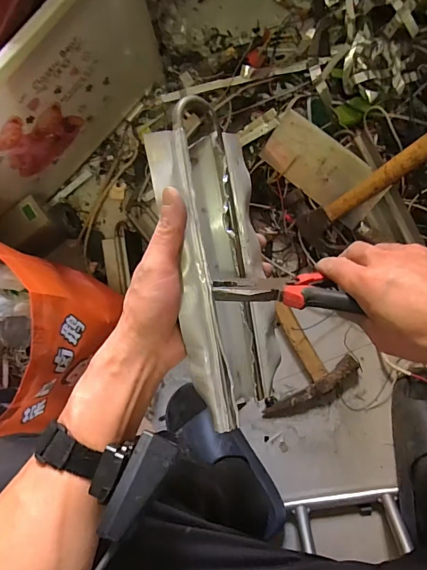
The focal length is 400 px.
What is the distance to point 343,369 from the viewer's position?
0.690 meters

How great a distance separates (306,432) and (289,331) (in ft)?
0.581

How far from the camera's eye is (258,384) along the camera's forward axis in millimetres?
398

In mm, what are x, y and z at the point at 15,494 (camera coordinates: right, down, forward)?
(-138, 145, 278)

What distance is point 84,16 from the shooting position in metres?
0.567

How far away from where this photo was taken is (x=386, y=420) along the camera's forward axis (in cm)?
68.1

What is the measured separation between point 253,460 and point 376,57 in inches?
27.25

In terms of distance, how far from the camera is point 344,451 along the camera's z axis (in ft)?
2.232

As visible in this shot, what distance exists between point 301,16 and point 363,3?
15.5cm

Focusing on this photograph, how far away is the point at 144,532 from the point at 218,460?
0.281 m

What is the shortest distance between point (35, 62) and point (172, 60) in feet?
1.302

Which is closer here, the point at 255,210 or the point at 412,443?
the point at 412,443

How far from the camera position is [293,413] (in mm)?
699

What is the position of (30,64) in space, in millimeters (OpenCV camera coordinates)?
(-247, -297, 540)

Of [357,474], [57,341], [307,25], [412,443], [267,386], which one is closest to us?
[267,386]

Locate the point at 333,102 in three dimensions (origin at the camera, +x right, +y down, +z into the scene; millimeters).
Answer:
(213, -324, 711)

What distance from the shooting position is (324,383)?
688 millimetres

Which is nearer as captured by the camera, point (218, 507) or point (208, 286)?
point (208, 286)

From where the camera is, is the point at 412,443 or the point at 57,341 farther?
the point at 412,443

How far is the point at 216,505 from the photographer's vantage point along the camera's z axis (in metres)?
0.543

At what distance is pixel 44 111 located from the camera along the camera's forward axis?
621 mm

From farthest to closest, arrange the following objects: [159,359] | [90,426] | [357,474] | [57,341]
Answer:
[357,474] → [57,341] → [159,359] → [90,426]

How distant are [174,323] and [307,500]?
51.0cm
